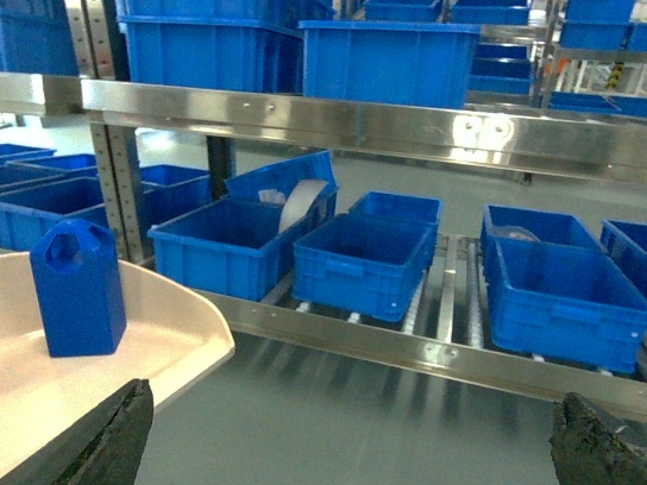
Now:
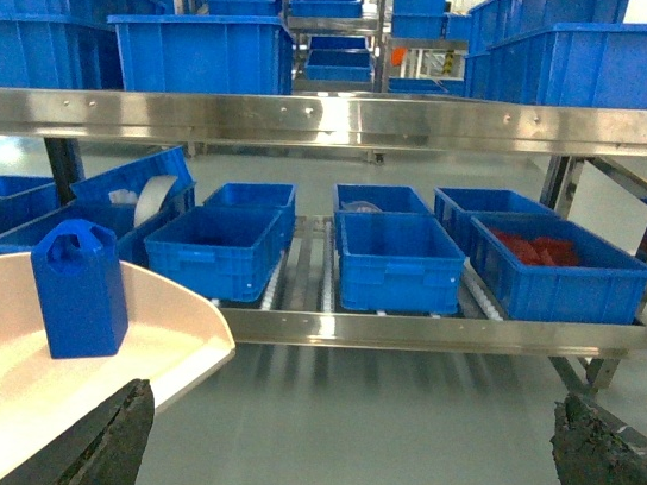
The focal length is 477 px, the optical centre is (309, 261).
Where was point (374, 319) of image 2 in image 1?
[530, 363]
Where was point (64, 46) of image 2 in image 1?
[252, 50]
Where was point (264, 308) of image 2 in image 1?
[407, 331]
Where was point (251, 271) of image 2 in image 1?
[398, 290]
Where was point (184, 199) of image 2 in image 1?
[327, 204]
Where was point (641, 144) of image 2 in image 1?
out of view
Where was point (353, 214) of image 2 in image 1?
[509, 241]
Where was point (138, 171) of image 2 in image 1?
[290, 173]
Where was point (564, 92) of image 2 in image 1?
out of view
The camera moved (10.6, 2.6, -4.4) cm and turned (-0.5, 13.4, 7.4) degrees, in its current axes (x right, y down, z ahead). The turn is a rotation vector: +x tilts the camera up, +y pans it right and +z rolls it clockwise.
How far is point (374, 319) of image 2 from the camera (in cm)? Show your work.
Same point in image 1: (530, 363)
Lens distortion: small
Without the rotation = (530, 363) rotated by (0.5, -13.4, -7.4) degrees = (416, 331)
Disparity in x = 416 - 374 = 42 px
Pixels from centre = 416 - 309 = 107 px
Depth = (focal length * move right - pixels from centre * move ahead) / disparity = (477 * 10.6 - 107 * (-4.4)) / 42 = (5056.2 - (-470.8)) / 42 = 5527 / 42 = 131.6 cm
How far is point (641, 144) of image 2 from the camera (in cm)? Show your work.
Same point in image 1: out of view, so can't triangulate
Estimated depth ≈ 103.0 cm
